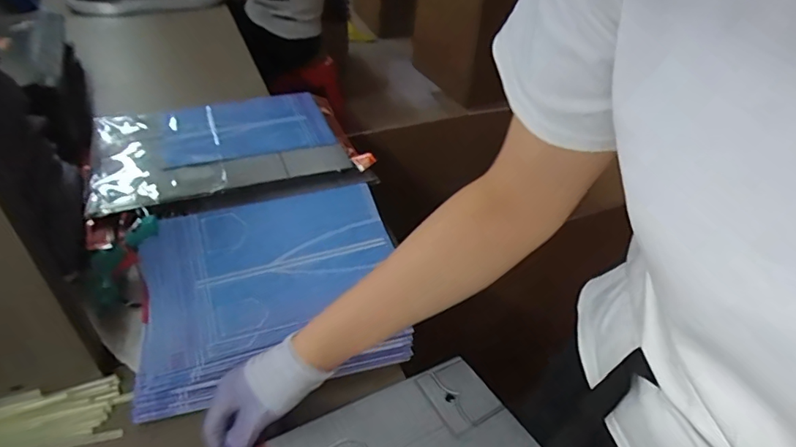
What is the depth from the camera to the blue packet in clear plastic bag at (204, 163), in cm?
82.6
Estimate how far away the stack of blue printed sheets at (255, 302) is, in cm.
58.8
